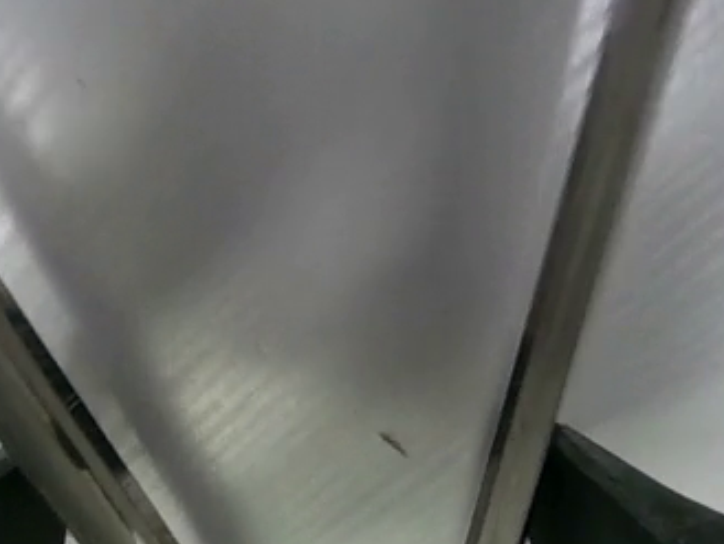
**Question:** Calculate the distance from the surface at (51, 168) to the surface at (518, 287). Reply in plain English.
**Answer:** The surface at (51, 168) and the surface at (518, 287) sit about 7.3 centimeters from each other.

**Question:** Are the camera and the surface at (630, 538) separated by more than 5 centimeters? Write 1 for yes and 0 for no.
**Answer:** 1

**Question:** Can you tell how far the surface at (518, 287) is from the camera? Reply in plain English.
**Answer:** The camera is separated from the surface at (518, 287) by 13.9 centimeters.

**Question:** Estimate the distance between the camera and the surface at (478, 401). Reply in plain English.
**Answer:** The surface at (478, 401) sits 14.7 centimeters from the camera.

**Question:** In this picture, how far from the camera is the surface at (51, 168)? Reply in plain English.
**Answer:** Looking through the camera, the surface at (51, 168) is about 12.7 centimeters away.

